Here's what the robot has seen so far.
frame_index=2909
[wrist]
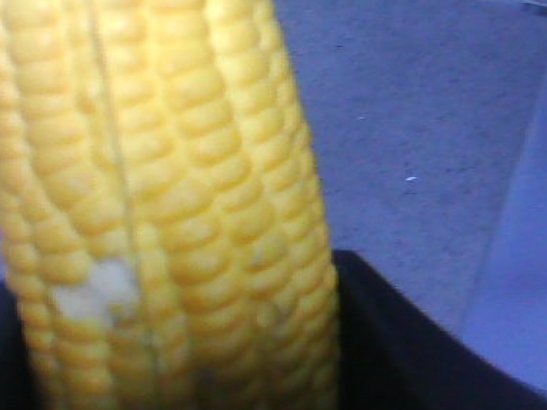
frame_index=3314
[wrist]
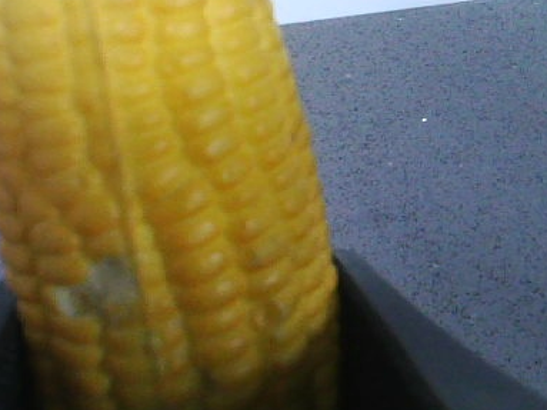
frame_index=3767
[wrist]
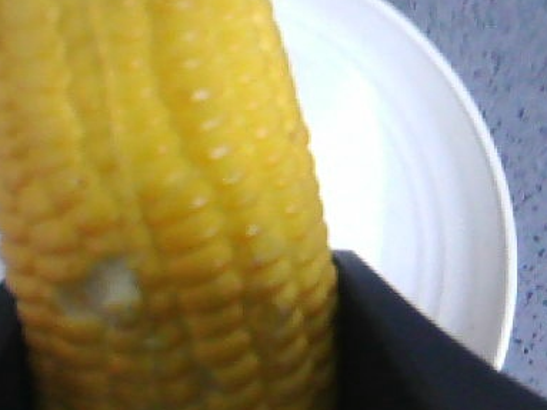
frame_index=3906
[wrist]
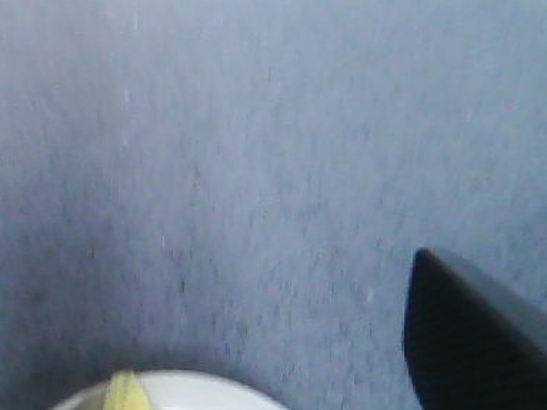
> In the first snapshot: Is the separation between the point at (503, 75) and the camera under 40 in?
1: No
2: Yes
2: Yes
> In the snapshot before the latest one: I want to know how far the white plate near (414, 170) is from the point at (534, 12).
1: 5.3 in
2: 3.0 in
2: 3.0 in
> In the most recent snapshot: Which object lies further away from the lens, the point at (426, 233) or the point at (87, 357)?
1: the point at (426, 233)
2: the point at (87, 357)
1: the point at (426, 233)
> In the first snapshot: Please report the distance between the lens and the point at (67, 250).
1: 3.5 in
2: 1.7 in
1: 3.5 in
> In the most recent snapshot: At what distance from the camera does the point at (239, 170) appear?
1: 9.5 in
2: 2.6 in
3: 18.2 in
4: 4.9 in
3: 18.2 in
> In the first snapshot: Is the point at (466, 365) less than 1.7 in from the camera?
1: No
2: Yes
1: No
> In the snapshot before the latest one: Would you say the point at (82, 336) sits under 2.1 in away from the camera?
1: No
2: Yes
1: No
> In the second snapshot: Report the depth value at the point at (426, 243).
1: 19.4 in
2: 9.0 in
1: 19.4 in
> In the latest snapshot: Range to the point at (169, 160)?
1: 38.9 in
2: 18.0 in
2: 18.0 in
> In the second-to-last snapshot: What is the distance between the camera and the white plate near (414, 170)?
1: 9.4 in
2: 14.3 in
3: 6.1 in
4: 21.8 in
1: 9.4 in
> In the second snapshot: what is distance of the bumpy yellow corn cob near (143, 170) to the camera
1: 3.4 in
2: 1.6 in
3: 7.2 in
1: 3.4 in
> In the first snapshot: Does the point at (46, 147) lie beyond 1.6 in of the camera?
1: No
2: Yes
2: Yes
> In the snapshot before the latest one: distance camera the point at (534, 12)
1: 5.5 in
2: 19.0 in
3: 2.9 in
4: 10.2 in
4: 10.2 in
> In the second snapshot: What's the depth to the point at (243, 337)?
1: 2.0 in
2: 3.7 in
2: 3.7 in
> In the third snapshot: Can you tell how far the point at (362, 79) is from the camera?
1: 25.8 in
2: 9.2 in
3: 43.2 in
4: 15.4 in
2: 9.2 in
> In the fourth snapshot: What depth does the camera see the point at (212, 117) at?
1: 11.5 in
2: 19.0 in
2: 19.0 in
